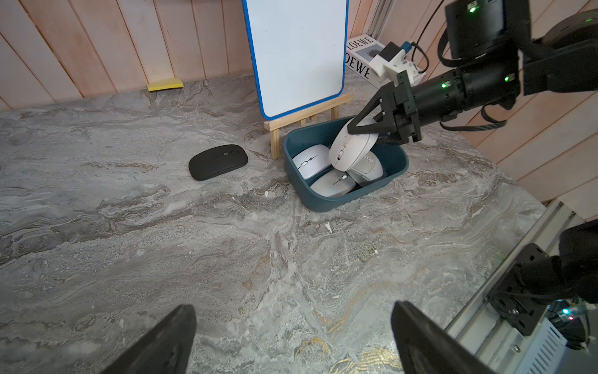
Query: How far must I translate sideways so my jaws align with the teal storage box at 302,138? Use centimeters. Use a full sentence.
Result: The arm's lateral step to align the jaws with the teal storage box at 302,138 is 1.7 cm right.
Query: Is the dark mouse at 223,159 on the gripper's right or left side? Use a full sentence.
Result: To bring the tool in line with the dark mouse at 223,159, nudge it left.
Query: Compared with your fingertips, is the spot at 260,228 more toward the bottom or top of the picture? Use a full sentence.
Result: The spot at 260,228 is closer to the top edge than the fingertips.
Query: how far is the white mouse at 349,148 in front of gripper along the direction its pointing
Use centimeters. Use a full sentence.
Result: The gripper's remaining advance to be level with the white mouse at 349,148 is 28.6 cm.
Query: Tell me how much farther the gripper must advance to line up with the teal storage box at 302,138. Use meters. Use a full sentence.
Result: In the pointing direction, the distance still to close between the jaws and the teal storage box at 302,138 is 0.364 m.
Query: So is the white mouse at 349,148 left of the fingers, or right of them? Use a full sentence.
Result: With respect to the fingers, the white mouse at 349,148 is located on the right.
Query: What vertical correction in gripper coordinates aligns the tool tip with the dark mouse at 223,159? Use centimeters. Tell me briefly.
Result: The gripper should go 4.3 cm down.
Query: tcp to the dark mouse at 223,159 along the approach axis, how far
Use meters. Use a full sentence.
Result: The dark mouse at 223,159 lies ahead of the gripper tips, along the gripper axis, by 0.320 m.
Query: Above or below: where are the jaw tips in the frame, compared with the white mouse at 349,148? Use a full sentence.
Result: The jaw tips appear below the white mouse at 349,148 in the frame.
